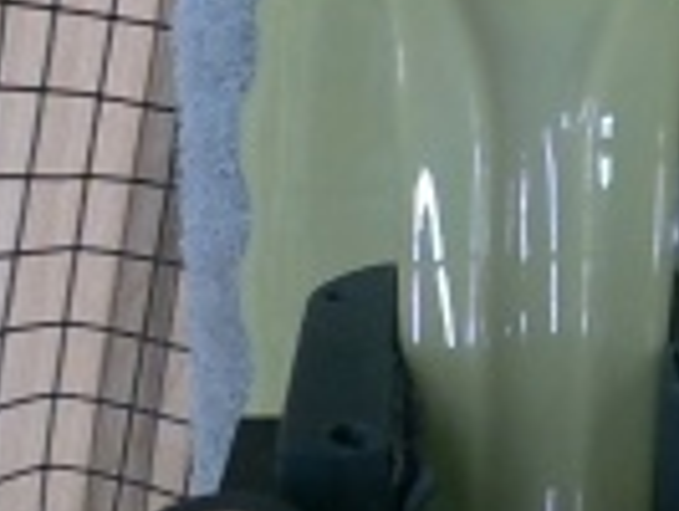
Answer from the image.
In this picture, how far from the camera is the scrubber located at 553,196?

3.3 inches

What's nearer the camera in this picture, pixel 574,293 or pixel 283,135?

Pixel 574,293

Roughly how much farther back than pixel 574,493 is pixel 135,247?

4.2 inches

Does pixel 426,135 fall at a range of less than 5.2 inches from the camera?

Yep

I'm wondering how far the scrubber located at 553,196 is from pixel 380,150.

0.8 inches

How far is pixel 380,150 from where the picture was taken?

3.9 inches

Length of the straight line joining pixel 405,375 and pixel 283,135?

1.3 inches

